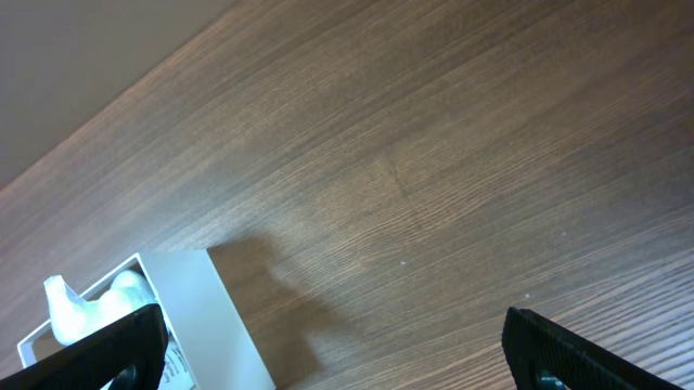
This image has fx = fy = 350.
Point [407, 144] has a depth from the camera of 38.1 centimeters.
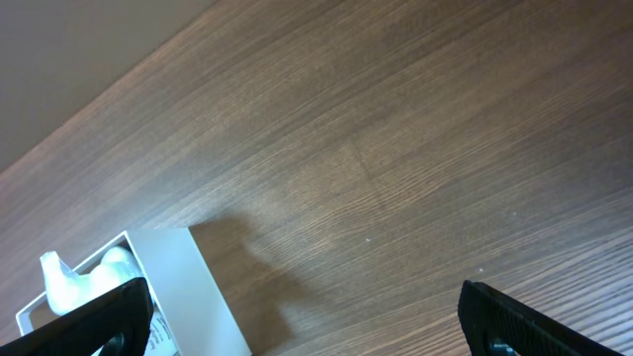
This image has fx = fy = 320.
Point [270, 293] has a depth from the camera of 39.2 centimeters.
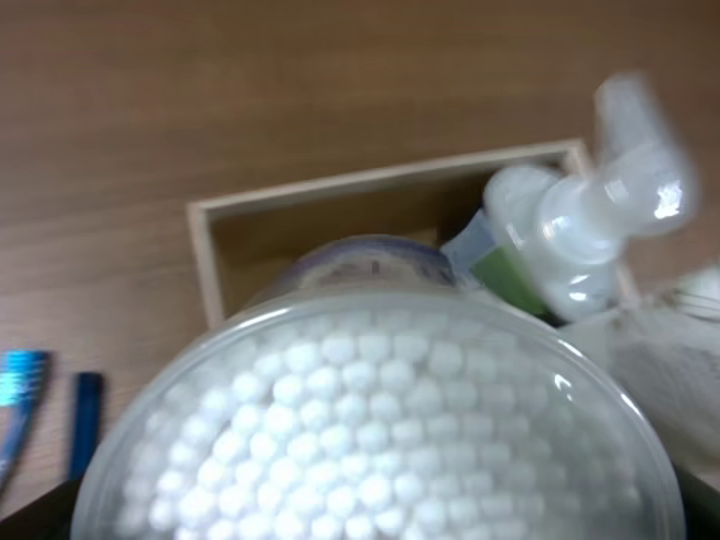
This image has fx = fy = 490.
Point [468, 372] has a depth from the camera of 6.2 centimeters.
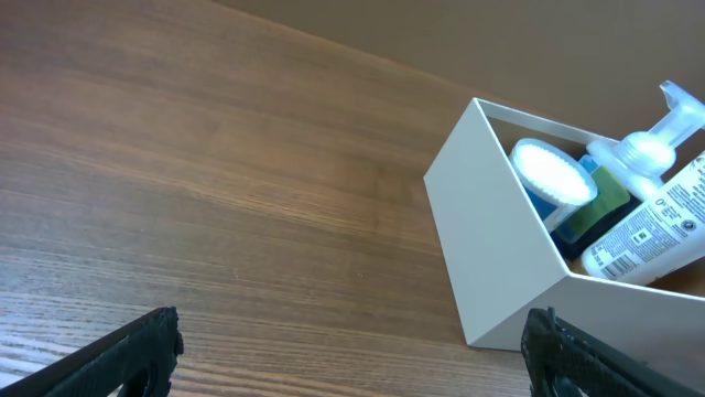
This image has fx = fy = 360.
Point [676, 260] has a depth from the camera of 27.4 centimeters.
